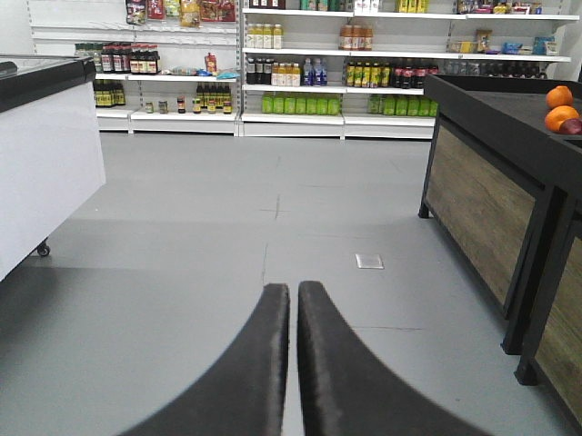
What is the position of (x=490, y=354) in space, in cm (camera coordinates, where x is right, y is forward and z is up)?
(66.2, 149.2, -49.7)

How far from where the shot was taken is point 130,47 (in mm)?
3949

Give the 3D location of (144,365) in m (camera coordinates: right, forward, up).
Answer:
(-0.454, 1.427, -0.510)

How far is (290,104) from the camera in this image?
13.327 ft

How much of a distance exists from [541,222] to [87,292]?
5.260ft

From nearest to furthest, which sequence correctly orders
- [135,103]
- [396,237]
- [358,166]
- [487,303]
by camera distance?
[487,303] < [396,237] < [358,166] < [135,103]

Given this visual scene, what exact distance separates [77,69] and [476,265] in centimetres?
166.3

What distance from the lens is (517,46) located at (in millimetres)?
3940

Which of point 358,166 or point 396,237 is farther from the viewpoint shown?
point 358,166

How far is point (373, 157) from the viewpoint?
3.511m

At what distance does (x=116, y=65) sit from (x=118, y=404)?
3.342 meters

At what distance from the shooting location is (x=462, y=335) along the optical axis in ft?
5.184

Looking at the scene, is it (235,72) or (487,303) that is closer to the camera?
(487,303)

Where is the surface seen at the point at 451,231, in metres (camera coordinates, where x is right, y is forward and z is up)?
(0.731, 2.035, -0.124)

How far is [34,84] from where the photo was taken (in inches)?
53.83

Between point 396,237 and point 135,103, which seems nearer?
point 396,237

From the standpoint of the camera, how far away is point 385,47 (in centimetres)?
406.0

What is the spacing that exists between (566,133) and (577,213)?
0.350 metres

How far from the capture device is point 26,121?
4.407 ft

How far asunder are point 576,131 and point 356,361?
59.92 inches

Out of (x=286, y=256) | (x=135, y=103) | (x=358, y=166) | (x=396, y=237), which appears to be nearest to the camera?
(x=286, y=256)

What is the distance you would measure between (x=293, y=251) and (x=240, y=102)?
238.9cm

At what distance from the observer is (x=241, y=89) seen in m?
4.102
